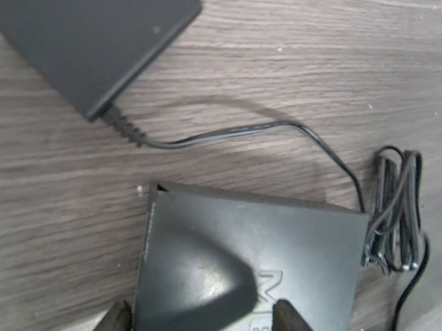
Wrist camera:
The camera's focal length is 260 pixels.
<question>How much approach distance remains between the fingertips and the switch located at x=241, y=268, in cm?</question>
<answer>About 1 cm along the axis.</answer>
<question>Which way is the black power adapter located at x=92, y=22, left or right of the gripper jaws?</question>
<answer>left</answer>
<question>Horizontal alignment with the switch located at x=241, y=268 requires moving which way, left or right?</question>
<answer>Confirmed: right.</answer>
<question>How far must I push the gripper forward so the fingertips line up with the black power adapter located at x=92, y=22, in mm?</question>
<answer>Close to 17 mm.</answer>
